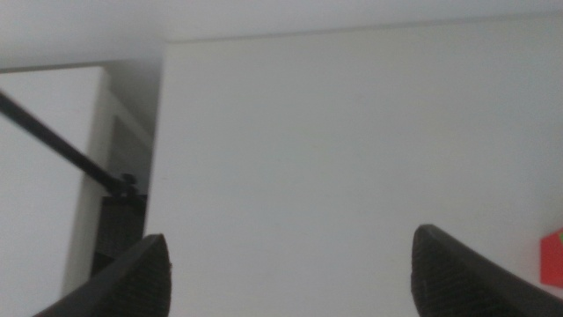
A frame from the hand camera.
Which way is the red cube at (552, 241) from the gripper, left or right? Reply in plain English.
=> In the photo, the red cube at (552, 241) is found to the right of the gripper.
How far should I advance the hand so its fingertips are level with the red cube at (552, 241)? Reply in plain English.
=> The axial distance from the jaws to the red cube at (552, 241) is 11 inches.
